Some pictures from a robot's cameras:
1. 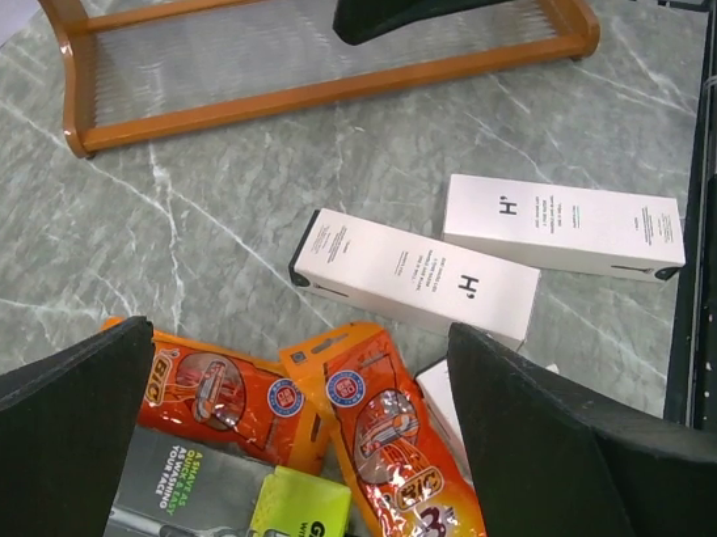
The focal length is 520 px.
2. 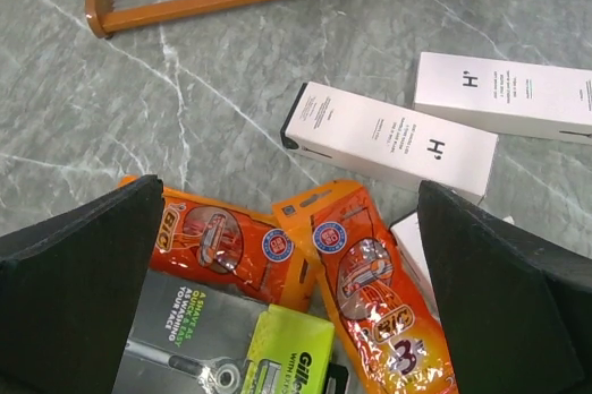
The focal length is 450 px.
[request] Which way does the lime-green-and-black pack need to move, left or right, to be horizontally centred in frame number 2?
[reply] right
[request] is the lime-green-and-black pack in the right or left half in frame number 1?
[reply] left
